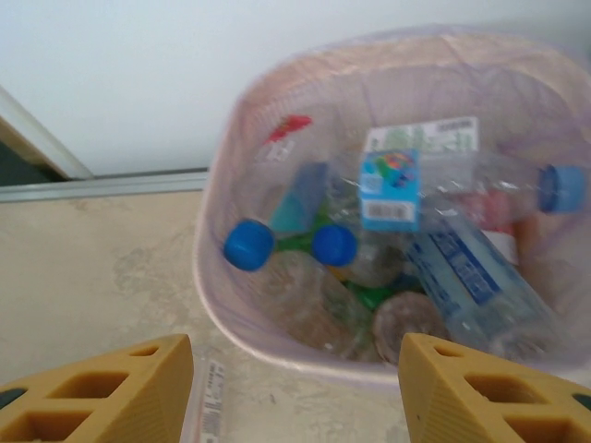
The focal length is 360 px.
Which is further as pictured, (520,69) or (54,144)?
(54,144)

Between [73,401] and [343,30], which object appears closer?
[73,401]

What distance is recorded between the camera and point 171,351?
0.08 meters

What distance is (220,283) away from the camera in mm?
219

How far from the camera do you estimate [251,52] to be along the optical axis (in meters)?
0.53

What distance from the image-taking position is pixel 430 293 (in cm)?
24.4

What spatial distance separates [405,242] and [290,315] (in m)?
0.11

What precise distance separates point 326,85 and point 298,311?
0.623ft

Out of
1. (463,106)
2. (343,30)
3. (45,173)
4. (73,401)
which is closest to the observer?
(73,401)

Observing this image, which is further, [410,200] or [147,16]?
[147,16]

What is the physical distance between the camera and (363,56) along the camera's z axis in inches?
11.50

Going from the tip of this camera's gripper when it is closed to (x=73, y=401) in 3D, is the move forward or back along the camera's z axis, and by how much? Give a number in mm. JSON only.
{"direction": "back", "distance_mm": 33}

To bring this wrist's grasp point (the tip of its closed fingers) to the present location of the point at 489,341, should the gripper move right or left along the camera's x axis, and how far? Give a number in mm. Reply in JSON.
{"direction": "right", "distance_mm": 110}

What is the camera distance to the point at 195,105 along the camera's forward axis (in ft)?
2.04

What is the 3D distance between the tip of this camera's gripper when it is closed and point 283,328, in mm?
162

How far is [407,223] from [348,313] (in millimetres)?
84

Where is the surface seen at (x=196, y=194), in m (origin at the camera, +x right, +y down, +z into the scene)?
(-0.174, -0.045, 0.652)

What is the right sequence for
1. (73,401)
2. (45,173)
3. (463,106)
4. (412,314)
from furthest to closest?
1. (45,173)
2. (463,106)
3. (412,314)
4. (73,401)

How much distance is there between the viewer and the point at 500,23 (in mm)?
457

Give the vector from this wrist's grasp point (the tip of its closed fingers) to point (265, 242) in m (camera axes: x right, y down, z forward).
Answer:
(-0.019, -0.019, 0.141)

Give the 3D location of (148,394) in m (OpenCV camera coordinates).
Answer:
(-0.028, 0.034, 0.069)

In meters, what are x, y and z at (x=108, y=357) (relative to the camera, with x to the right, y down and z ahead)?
(-0.039, 0.029, 0.076)

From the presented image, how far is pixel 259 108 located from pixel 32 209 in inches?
25.84

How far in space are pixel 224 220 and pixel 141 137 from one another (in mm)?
540

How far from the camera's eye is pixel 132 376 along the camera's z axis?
6.9 centimetres

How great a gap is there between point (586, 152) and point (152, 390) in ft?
0.88

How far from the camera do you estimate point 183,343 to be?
0.286 feet
